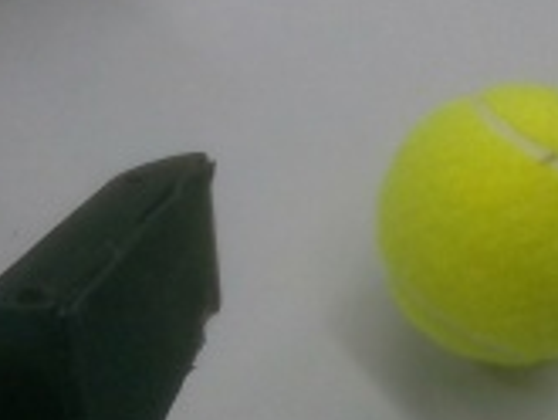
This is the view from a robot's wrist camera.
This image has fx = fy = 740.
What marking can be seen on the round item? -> A pale curved seam line
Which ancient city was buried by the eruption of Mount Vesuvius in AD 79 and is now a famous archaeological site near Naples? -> The city was Pompeii.
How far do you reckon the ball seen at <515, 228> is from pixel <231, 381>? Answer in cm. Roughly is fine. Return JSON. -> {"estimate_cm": 9}
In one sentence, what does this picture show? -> A bright yellow-green tennis ball, partly cut off at the right edge, sits on a plain pale grey surface, with a dark gripper finger at the lower left.
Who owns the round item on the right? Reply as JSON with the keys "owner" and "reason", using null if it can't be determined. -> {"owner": null, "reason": "The photo doesn't show who owns it."}
